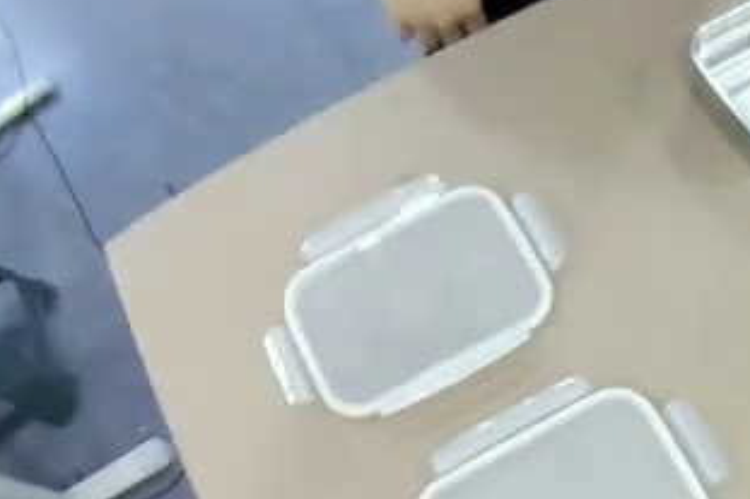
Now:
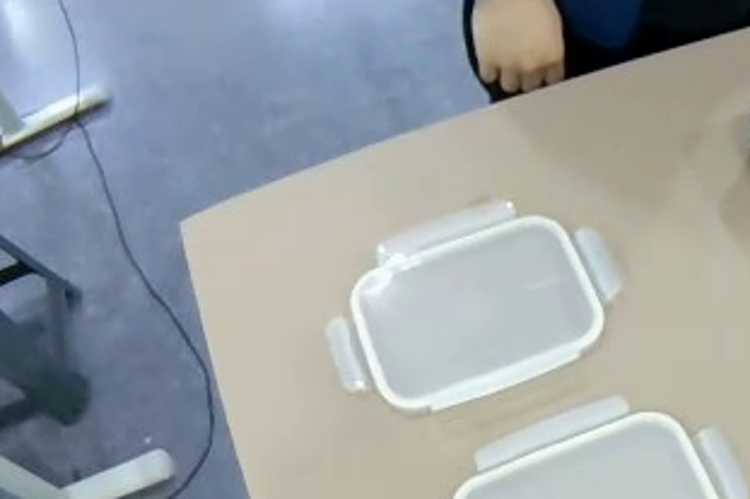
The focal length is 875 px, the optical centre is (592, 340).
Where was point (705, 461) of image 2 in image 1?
[676, 435]
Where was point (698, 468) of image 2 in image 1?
[668, 444]
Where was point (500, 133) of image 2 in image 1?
[421, 98]
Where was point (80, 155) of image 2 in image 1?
[36, 151]
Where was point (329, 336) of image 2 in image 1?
[268, 347]
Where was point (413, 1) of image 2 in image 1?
out of view
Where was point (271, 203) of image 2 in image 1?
[193, 211]
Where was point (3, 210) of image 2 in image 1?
out of view
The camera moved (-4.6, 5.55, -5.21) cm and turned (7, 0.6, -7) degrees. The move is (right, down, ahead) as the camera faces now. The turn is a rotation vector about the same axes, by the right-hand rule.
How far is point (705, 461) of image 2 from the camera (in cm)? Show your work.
Same point in image 1: (676, 435)
Lens distortion: small
With the camera's turn undone = (676, 435) rotated by (-7, -0.6, 7) degrees = (649, 554)
Disparity in y = 554 - 461 = 93 px
Pixels from centre = 554 - 340 = 214 px
Depth = (focal length × move down - pixels from centre × move ahead) / disparity = (875 × 5.55 - 214 × (-5.21)) / 93 = (4856.25 - (-1114.94)) / 93 = 5971.19 / 93 = 64.2 cm
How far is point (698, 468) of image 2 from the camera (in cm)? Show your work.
Same point in image 1: (668, 444)
Lens distortion: small
With the camera's turn undone = (668, 444) rotated by (-7, -0.6, 7) degrees = (640, 562)
Disparity in y = 562 - 468 = 94 px
Pixels from centre = 562 - 340 = 222 px
Depth = (focal length × move down - pixels from centre × move ahead) / disparity = (875 × 5.55 - 222 × (-5.21)) / 94 = (4856.25 - (-1156.62)) / 94 = 6012.87 / 94 = 64.0 cm
